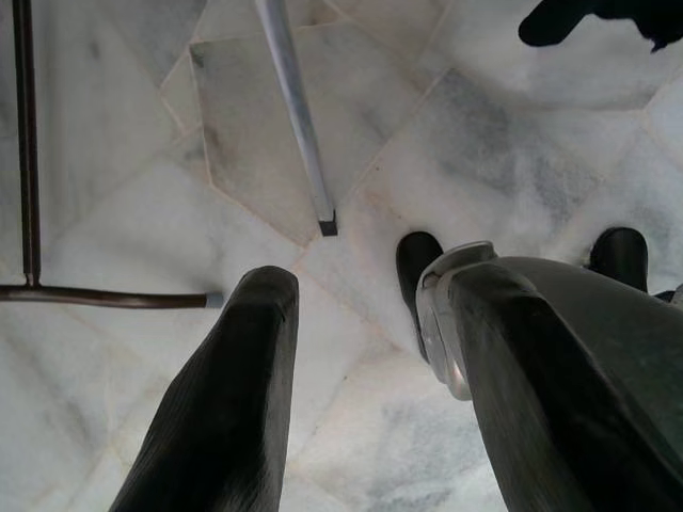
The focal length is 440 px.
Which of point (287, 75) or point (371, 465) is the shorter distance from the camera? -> point (287, 75)
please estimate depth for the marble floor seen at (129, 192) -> 64.5 cm
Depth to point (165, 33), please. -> 62.3 cm
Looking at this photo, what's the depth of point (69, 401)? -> 68.5 cm
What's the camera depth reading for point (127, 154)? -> 64.1 cm
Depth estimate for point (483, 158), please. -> 60.4 cm
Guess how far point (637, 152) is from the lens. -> 58.8 cm
